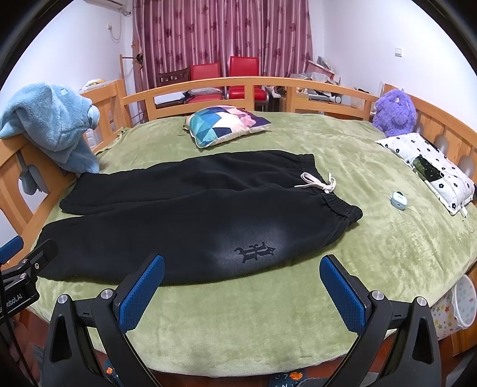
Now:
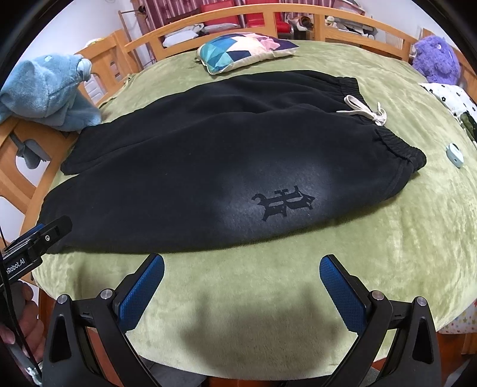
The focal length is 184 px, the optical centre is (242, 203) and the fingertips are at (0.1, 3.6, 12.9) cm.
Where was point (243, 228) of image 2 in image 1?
[230, 267]
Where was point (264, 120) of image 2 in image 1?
[242, 195]
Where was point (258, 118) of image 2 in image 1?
[238, 195]
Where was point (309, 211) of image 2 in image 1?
[272, 256]
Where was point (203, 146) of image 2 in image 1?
[199, 213]
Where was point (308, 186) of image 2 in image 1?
[271, 242]
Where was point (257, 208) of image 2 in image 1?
[238, 256]
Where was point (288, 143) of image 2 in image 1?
[258, 213]
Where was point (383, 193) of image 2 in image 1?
[323, 241]
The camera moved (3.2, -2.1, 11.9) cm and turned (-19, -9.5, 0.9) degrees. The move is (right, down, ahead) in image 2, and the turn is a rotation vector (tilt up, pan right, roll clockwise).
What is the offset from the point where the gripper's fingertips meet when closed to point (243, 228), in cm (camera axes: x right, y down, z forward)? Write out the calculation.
Same point in image 1: (230, 267)
Lens distortion: too large to triangulate
Depth by eye ≈ 20.0 cm
Right of the camera = (x − centre x) × depth / focal length = (243 − 242) × 20.0 / 184 = 0.1 cm
Down from the camera = (y − centre y) × depth / focal length = (228 − 203) × 20.0 / 184 = 2.7 cm
From the fingertips = (right, down, depth) − fingertips = (0.1, 2.7, 20.0) − (0.1, 3.6, 12.9) = (0.0, -0.9, 7.1) cm
Between the fingers? no
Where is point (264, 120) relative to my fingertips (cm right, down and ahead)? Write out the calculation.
Same point in image 1: (242, 195)
Lens distortion: too large to triangulate
Depth by eye ≈ 26.0 cm
Right of the camera ≈ 3.4 cm
Down from the camera ≈ -12.7 cm
From the fingertips = (right, down, depth) − fingertips = (3.4, -12.7, 26.0) − (0.1, 3.6, 12.9) = (3.3, -16.3, 13.1) cm
Between the fingers? no
